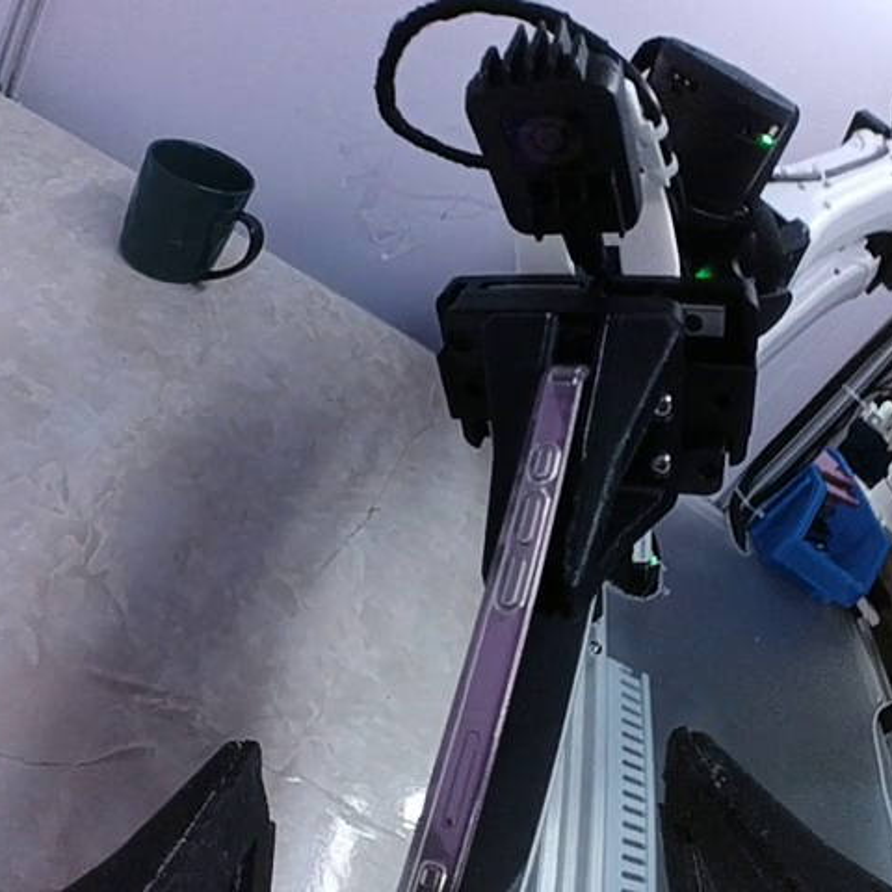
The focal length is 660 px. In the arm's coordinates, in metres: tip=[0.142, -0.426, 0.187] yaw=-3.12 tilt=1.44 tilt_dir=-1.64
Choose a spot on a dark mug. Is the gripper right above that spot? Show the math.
Dark mug: pixel (192, 194)
Going straight down, the gripper lands: below the picture
Error right in the picture ≈ -0.156 m
Error up in the picture ≈ 0.390 m
Picture right, in the arm's axes = (cos(yaw), sin(yaw)) = (cos(-3.12), sin(-3.12)) = (-1.000, -0.022)
Picture up, in the arm's axes = (-sin(yaw), cos(yaw)) = (0.022, -1.000)
Move = error right × picture right + error up × picture up = -0.156 × (-1.000, -0.022) + 0.390 × (0.022, -1.000) = (0.165, -0.387) m
New position = tip + move = (0.142, -0.426) + (0.165, -0.387) = (0.307, -0.813) m
Distance to move = √(0.165² + (-0.387)²) = 0.421 m
Lined up (within 0.02 m)? 0.421 ≥ 0.02, so no
